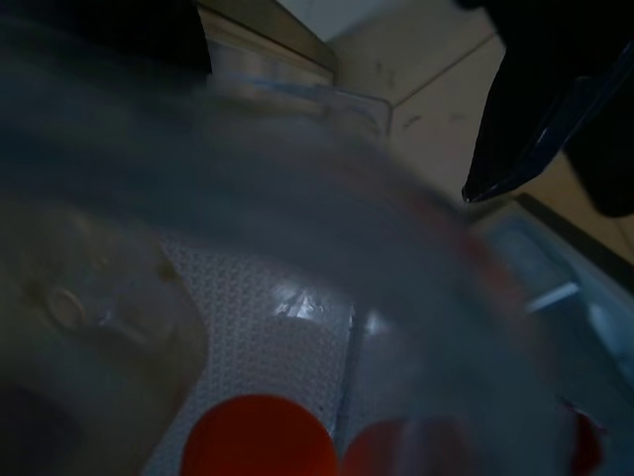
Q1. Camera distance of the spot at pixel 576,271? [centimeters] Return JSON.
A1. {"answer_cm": 42.6}

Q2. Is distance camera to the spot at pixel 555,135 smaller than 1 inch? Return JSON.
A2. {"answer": false}

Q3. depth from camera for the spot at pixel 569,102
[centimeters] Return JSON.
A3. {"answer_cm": 7.1}

